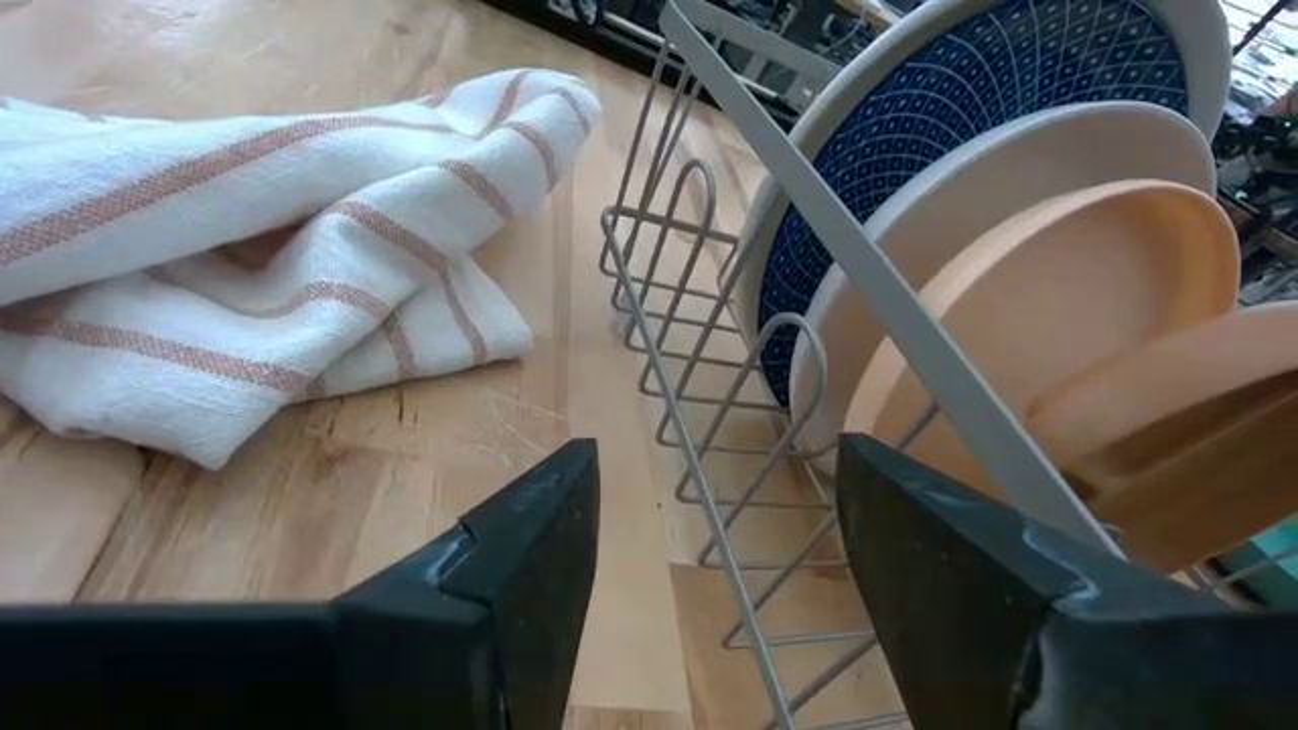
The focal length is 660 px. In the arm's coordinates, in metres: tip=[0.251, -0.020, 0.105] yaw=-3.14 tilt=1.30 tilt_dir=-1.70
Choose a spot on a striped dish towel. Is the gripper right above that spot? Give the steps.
Striped dish towel: pixel (177, 331)
Spot straight below the gripper: below the image
Offset right in the image ~ -0.118 m
Offset up in the image ~ 0.072 m
Image right, in the arm's axes = (cos(yaw), sin(yaw)) = (cos(-3.14), sin(-3.14)) = (-1.000, -0.002)
Image up, in the arm's axes = (-sin(yaw), cos(yaw)) = (0.002, -1.000)
Move = offset right * image right + offset up * image up = -0.118 * (-1.000, -0.002) + 0.072 * (0.002, -1.000) = (0.118, -0.072) m
Target = tip + move = (0.251, -0.020) + (0.118, -0.072) = (0.369, -0.092) m
Distance to move = sqrt(0.118**2 + (-0.072)**2) = 0.138 m
Lined up (within 0.02 m)? 0.138 >= 0.02, so no
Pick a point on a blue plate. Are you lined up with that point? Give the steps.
Blue plate: pixel (1043, 53)
Spot straight below the gripper: below the image
Offset right in the image ~ 0.109 m
Offset up in the image ~ 0.186 m
Image right, in the arm's axes = (cos(yaw), sin(yaw)) = (cos(-3.14), sin(-3.14)) = (-1.000, -0.002)
Image up, in the arm's axes = (-sin(yaw), cos(yaw)) = (0.002, -1.000)
Move = offset right * image right + offset up * image up = 0.109 * (-1.000, -0.002) + 0.186 * (0.002, -1.000) = (-0.109, -0.186) m
Target = tip + move = (0.251, -0.020) + (-0.109, -0.186) = (0.142, -0.206) m
Distance to move = sqrt((-0.109)**2 + (-0.186)**2) = 0.216 m
Lined up (within 0.02 m)? 0.216 >= 0.02, so no
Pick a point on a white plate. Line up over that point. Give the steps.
White plate: pixel (1069, 149)
Spot straight below the gripper: below the image
Offset right in the image ~ 0.113 m
Offset up in the image ~ 0.141 m
Image right, in the arm's axes = (cos(yaw), sin(yaw)) = (cos(-3.14), sin(-3.14)) = (-1.000, -0.002)
Image up, in the arm's axes = (-sin(yaw), cos(yaw)) = (0.002, -1.000)
Move = offset right * image right + offset up * image up = 0.113 * (-1.000, -0.002) + 0.141 * (0.002, -1.000) = (-0.113, -0.141) m
Target = tip + move = (0.251, -0.020) + (-0.113, -0.141) = (0.138, -0.161) m
Distance to move = sqrt((-0.113)**2 + (-0.141)**2) = 0.181 m
Lined up to begin with (within 0.02 m)? 0.181 >= 0.02, so no
